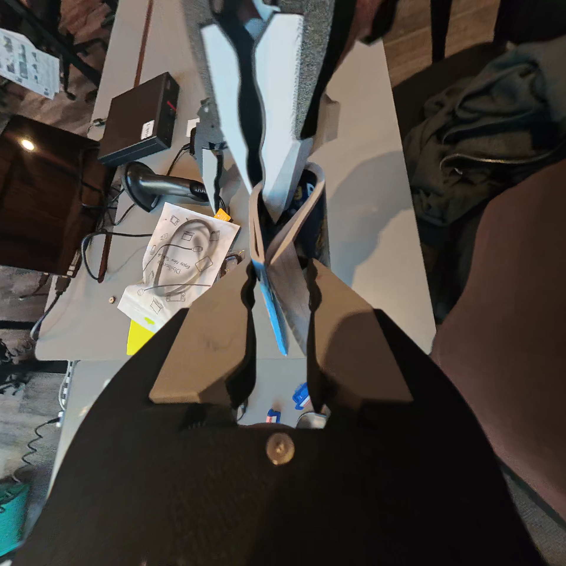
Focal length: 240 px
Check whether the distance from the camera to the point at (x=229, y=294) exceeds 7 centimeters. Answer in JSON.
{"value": true}
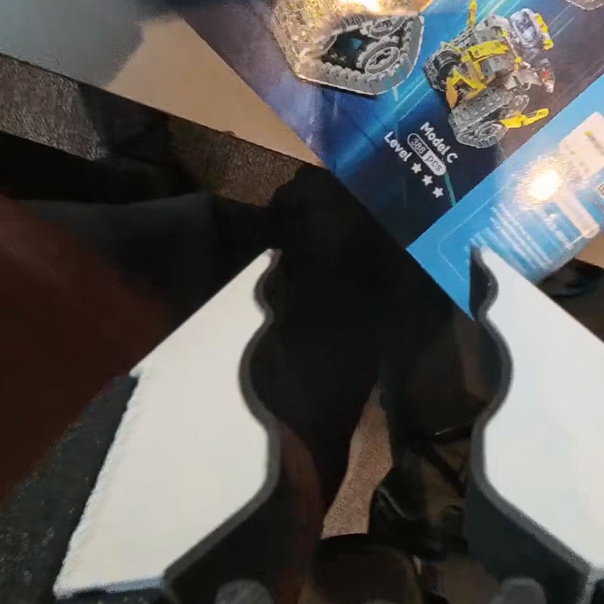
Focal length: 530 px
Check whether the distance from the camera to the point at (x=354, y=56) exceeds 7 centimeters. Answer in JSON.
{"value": true}
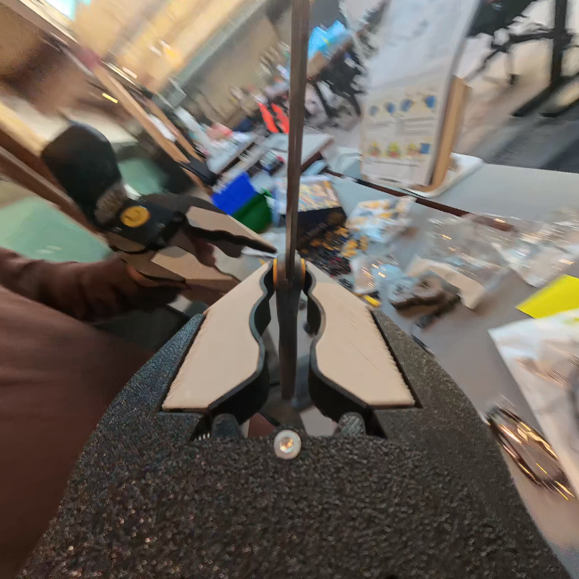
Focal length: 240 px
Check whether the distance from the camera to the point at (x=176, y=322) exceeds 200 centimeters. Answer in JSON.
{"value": false}
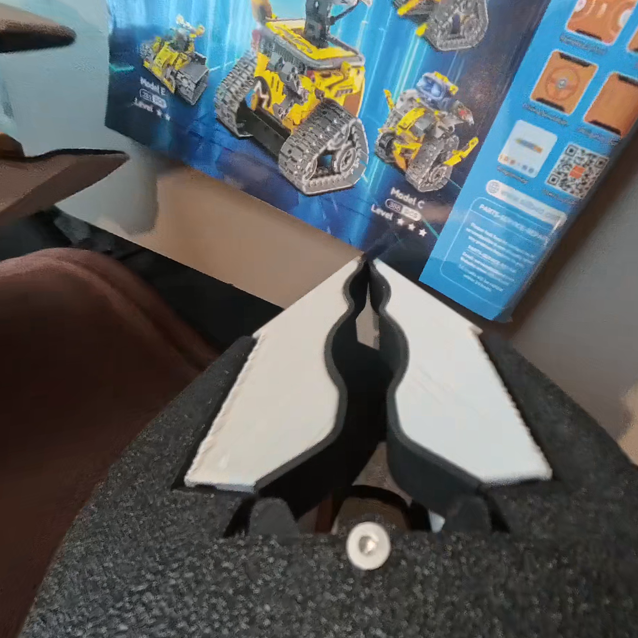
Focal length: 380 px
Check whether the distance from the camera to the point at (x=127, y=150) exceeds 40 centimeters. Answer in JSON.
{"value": false}
